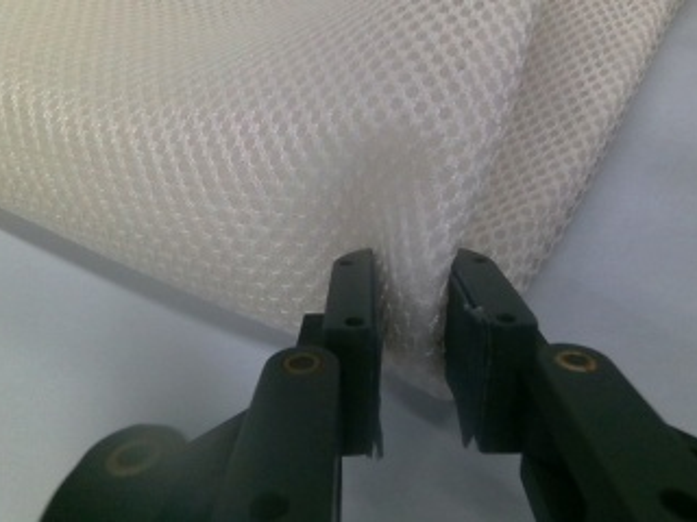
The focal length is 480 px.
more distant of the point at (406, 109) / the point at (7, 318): the point at (7, 318)
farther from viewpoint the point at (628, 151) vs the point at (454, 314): the point at (628, 151)
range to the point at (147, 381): 121 mm
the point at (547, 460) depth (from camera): 62 mm
